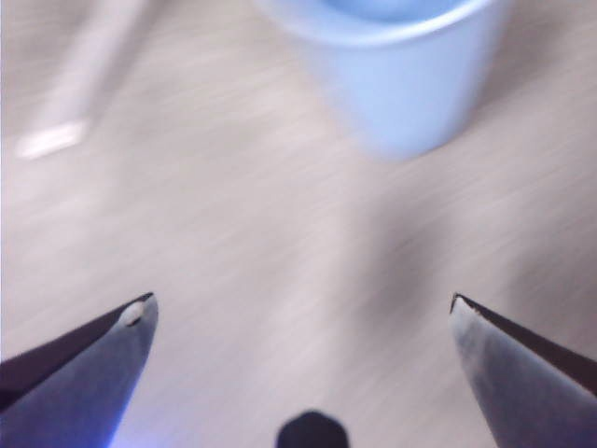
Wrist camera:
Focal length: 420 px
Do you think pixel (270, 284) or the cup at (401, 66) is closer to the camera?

The cup at (401, 66)

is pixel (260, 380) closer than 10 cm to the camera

No

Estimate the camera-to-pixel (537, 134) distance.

22.0 cm

